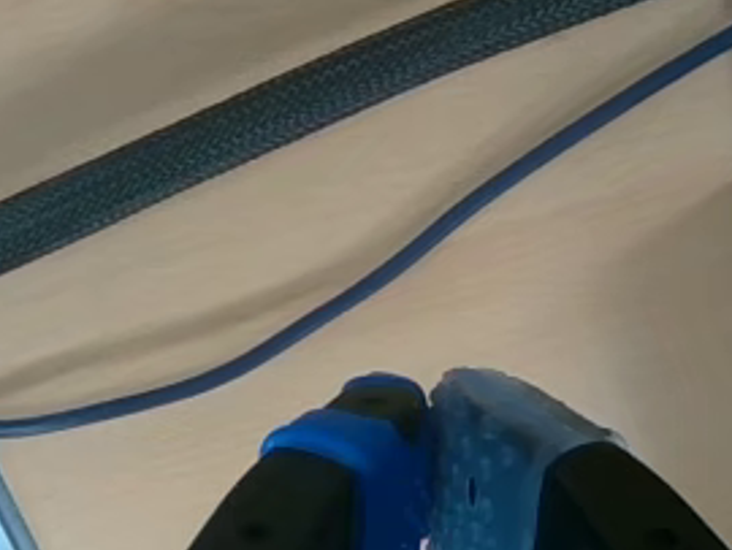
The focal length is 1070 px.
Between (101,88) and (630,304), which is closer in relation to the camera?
(101,88)

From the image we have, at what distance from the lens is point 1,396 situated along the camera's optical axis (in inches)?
11.77

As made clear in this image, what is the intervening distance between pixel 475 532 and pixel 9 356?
21.0cm

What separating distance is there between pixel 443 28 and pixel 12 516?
18.9 centimetres

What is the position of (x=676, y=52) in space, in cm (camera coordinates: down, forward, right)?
(-5.8, 28.8, 8.1)

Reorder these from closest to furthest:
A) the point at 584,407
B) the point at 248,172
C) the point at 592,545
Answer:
the point at 592,545 → the point at 248,172 → the point at 584,407

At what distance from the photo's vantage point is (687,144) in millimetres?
297

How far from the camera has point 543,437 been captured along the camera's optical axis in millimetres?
109

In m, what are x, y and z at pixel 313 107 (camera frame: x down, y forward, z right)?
(-0.039, 0.257, -0.013)

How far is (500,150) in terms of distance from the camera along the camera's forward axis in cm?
29.1

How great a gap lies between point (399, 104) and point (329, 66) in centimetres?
3.3

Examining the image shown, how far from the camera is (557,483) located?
0.334 feet

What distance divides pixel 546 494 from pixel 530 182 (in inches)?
7.84

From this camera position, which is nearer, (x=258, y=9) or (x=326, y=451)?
(x=326, y=451)

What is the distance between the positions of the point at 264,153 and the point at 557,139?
0.080 meters

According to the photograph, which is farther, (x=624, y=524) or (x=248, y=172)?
(x=248, y=172)

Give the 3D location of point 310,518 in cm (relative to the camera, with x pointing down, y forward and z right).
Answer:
(2.2, 9.5, -0.5)

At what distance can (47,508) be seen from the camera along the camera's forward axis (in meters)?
0.312

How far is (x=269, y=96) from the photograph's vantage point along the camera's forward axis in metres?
0.256

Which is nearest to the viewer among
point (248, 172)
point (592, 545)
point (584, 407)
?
point (592, 545)

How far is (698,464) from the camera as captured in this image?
328 mm

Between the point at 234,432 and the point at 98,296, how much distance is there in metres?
0.056

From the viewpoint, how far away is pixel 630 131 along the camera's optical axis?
11.57 inches
